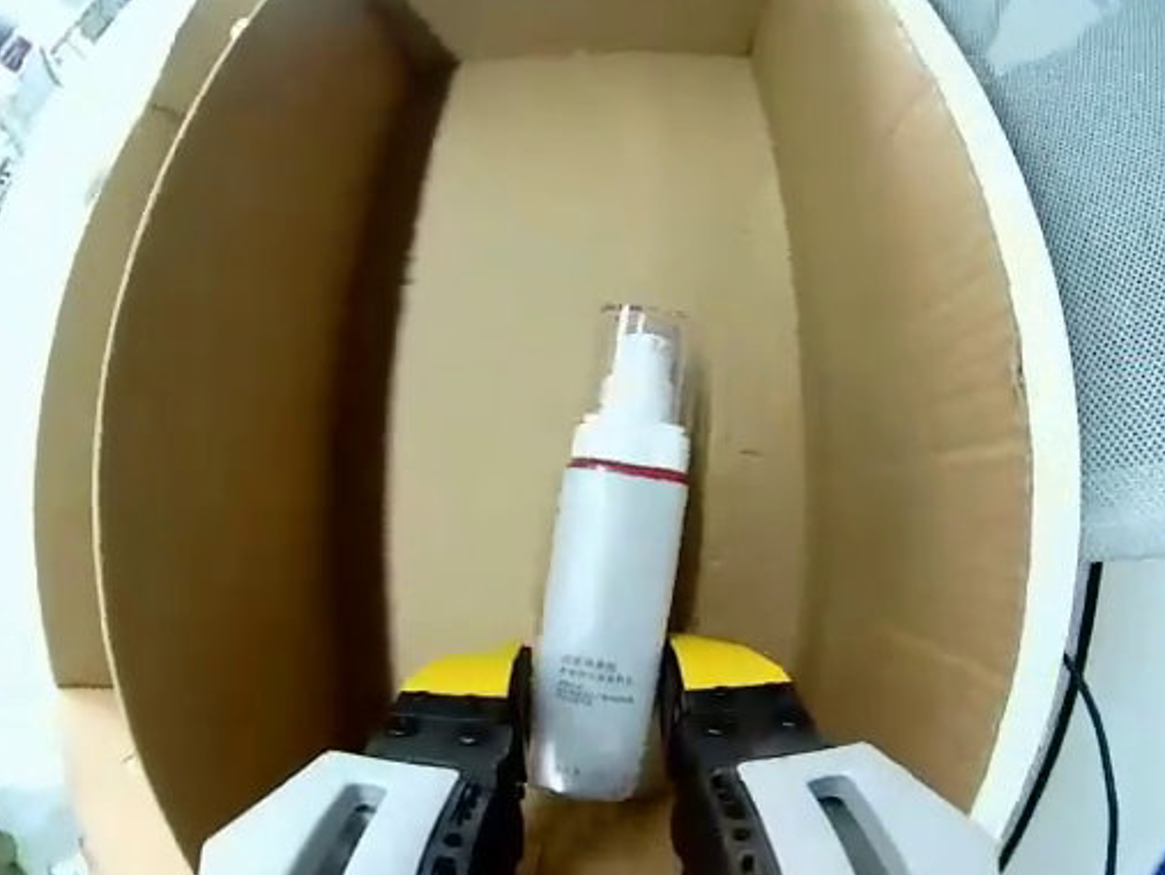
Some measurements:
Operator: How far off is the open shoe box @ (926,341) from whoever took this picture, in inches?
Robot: The open shoe box @ (926,341) appears at a camera distance of 3.0 in.
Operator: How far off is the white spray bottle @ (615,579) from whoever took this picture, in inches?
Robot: The white spray bottle @ (615,579) appears at a camera distance of 4.0 in.
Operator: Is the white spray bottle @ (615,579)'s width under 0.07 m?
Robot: Yes.
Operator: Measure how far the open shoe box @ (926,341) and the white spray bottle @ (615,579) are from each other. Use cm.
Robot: distance from the open shoe box @ (926,341) to the white spray bottle @ (615,579) is roughly 8.0 cm
